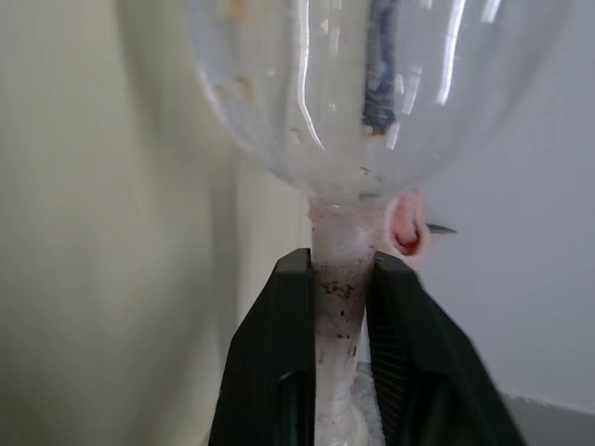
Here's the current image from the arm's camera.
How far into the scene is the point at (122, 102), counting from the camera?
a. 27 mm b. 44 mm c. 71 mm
c.

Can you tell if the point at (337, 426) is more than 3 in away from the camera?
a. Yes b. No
a.

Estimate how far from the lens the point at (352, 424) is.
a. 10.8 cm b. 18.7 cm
a.

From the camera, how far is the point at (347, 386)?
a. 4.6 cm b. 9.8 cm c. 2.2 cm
b.

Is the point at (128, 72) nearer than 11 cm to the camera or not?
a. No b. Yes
b.

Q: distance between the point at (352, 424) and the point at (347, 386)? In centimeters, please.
1.9 cm

